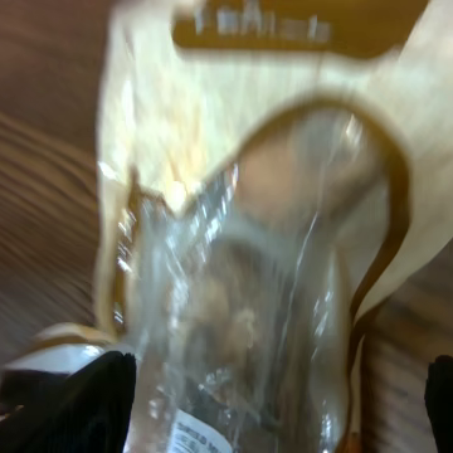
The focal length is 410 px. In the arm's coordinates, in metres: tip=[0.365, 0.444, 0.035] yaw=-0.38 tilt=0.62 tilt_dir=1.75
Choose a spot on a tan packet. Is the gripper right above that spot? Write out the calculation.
Tan packet: at (422, 89)
Where the gripper would land: (298, 363)
Gap right in the picture ≈ 0.032 m
Gap up in the picture ≈ 0.068 m
Picture right, in the arm's axes = (cos(yaw), sin(yaw)) = (cos(-0.38), sin(-0.38)) = (0.929, -0.371)
Picture up, in the arm's axes = (-sin(yaw), cos(yaw)) = (0.371, 0.929)
Move = gap right × picture right + gap up × picture up = 0.032 × (0.929, -0.371) + 0.068 × (0.371, 0.929) = (0.055, 0.051) m
New position = tip + move = (0.365, 0.444) + (0.055, 0.051) = (0.420, 0.495) m
Distance to move = √(0.055² + 0.051²) = 0.075 m
Lined up (within 0.02 m)? 0.075 ≥ 0.02, so no
